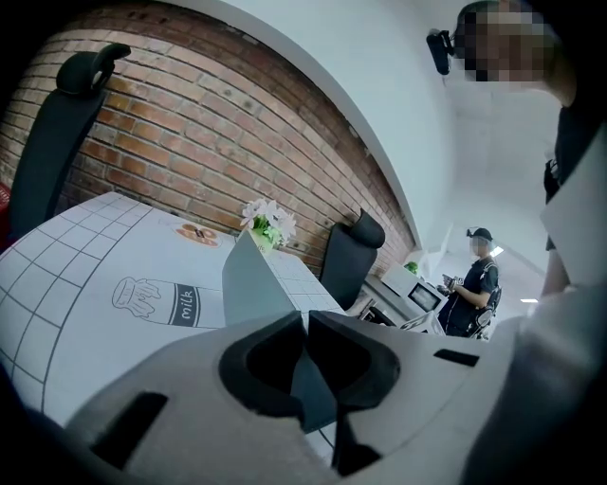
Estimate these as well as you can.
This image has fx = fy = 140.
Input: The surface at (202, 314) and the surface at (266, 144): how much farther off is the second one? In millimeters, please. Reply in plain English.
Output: Behind the surface at (202, 314), at a greater camera distance, sits the surface at (266, 144), by 283 millimetres.
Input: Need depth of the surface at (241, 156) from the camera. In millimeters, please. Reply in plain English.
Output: The surface at (241, 156) lies at roughly 447 millimetres from the camera.
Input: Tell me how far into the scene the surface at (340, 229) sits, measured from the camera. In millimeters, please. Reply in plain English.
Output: The estimated depth of the surface at (340, 229) from the camera is 743 millimetres.
